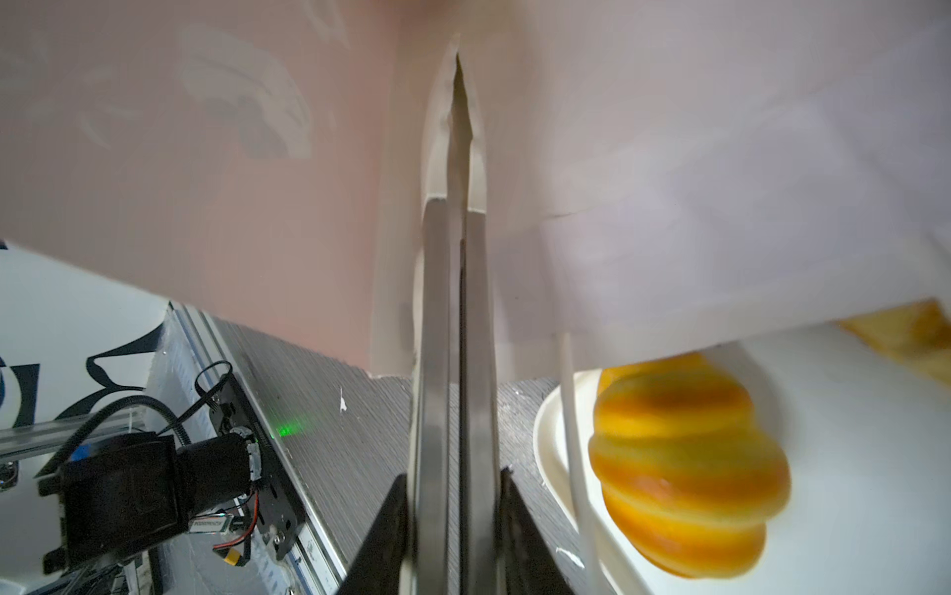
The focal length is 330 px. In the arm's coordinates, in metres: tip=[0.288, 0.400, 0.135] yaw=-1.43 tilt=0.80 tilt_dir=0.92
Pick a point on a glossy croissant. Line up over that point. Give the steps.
Glossy croissant: at (691, 472)
Going straight down, the gripper lands at: (565, 410)
Error right in the picture ≈ 0.057 m
Error up in the picture ≈ -0.005 m
Picture right, in the arm's axes = (cos(yaw), sin(yaw)) = (cos(-1.43), sin(-1.43)) = (0.140, -0.990)
Picture up, in the arm's axes = (-sin(yaw), cos(yaw)) = (0.990, 0.140)
Move = error right × picture right + error up × picture up = 0.057 × (0.140, -0.990) + (-0.005) × (0.990, 0.140) = (0.003, -0.057) m
Target = tip + move = (0.288, 0.400) + (0.003, -0.057) = (0.291, 0.343) m
Distance to move = √(0.003² + (-0.057)²) = 0.057 m
Lined up already (within 0.02 m)? 0.057 ≥ 0.02, so no
